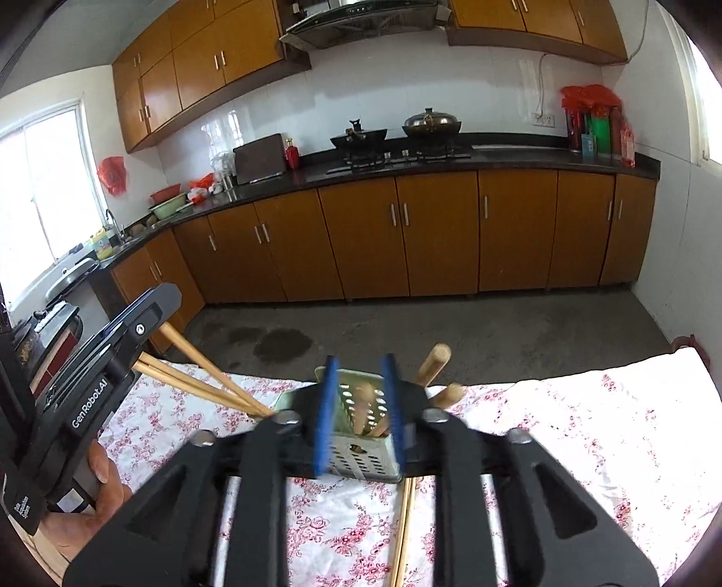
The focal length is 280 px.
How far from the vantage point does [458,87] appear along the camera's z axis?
127.4 cm

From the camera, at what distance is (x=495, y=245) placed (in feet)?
4.126

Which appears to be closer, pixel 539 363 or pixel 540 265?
pixel 539 363

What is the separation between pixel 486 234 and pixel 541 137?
34.86 inches

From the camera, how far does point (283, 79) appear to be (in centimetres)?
141.7

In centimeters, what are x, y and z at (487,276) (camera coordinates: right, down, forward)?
(67.1, -8.9, 137.1)

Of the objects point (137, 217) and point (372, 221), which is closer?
point (372, 221)

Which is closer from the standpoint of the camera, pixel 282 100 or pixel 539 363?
pixel 539 363

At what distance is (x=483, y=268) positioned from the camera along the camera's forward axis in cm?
135.0

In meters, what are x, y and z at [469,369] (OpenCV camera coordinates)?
(0.474, 0.329, 1.111)

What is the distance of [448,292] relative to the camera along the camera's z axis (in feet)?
4.850

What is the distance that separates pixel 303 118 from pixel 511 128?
4.446 feet

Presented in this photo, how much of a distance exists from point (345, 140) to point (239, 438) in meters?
1.441

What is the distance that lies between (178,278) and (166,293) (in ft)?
6.328

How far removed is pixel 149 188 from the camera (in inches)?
71.67

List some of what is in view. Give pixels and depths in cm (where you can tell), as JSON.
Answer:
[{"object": "floral-clothed desk", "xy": [587, 429]}, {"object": "perforated green holder", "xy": [361, 456], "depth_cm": 22.8}]

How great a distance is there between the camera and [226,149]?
1772 millimetres

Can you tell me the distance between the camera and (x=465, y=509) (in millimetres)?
44
